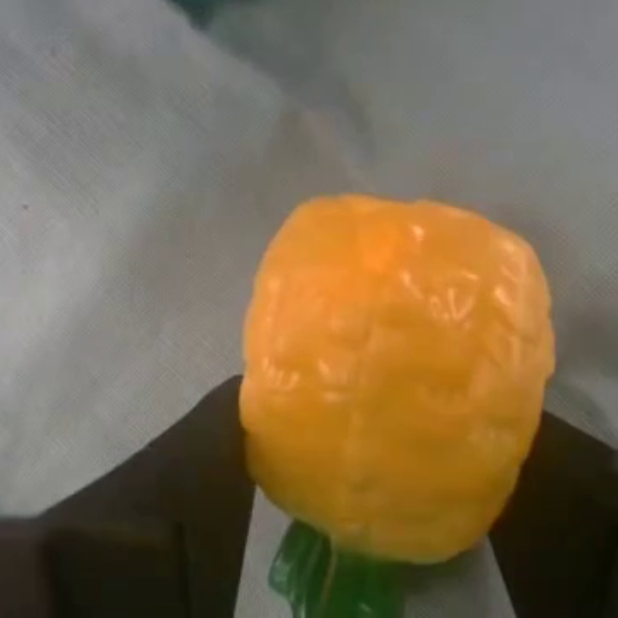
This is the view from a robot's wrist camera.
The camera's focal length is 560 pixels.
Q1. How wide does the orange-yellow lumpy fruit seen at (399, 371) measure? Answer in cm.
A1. 4.2

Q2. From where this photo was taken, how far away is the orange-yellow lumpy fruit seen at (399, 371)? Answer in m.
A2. 0.068

